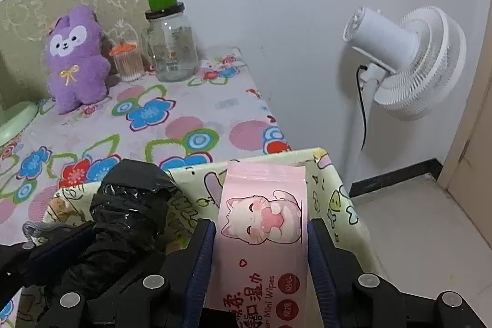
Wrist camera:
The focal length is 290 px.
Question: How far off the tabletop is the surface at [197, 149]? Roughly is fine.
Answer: approx. 0 millimetres

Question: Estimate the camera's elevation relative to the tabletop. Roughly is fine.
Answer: approx. 216 millimetres

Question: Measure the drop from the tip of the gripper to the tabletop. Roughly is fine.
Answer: approx. 104 millimetres

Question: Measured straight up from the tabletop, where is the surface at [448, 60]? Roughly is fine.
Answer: approx. 39 millimetres

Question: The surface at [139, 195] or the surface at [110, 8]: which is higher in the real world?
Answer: the surface at [110, 8]

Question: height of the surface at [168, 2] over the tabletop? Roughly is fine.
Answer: approx. 149 millimetres

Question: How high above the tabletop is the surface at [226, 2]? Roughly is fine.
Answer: approx. 106 millimetres

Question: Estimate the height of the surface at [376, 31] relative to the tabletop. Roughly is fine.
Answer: approx. 56 millimetres

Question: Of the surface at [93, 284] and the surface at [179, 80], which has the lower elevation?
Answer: the surface at [179, 80]

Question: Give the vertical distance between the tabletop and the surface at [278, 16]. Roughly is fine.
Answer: approx. 55 millimetres

